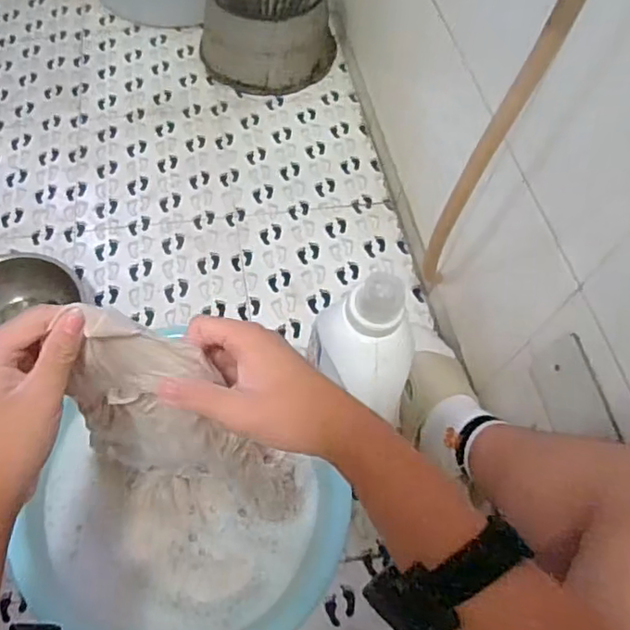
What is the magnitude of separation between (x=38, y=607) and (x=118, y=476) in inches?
5.58

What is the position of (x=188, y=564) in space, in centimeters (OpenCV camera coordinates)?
(-13.3, 25.4, 59.5)

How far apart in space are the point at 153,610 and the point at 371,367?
332 millimetres

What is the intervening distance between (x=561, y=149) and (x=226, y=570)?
0.538 metres

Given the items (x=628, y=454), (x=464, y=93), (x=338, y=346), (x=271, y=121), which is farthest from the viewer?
(x=271, y=121)

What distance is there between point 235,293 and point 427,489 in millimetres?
695

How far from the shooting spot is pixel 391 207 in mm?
1124

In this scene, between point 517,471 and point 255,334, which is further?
point 517,471

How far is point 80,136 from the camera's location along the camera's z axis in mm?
1137

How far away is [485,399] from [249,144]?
0.665 m

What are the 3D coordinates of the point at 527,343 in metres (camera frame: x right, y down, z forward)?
(0.247, 0.032, 0.756)

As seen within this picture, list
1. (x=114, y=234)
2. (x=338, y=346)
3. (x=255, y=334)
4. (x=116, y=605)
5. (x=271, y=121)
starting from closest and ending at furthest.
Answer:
(x=255, y=334) < (x=116, y=605) < (x=338, y=346) < (x=114, y=234) < (x=271, y=121)

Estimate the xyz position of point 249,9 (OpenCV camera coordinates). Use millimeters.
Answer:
(-147, -661, 1223)

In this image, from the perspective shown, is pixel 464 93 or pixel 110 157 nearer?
pixel 464 93

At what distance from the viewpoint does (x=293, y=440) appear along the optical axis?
36.4cm

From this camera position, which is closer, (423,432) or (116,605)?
(116,605)

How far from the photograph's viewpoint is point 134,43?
1.301 m

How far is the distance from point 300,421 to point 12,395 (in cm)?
17.7

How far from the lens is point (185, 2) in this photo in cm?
131.3

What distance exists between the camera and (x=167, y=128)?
3.863ft

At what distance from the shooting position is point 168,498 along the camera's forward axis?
62.4cm

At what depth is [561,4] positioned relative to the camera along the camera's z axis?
0.452 m

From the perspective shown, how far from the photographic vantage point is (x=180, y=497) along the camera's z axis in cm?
62.2
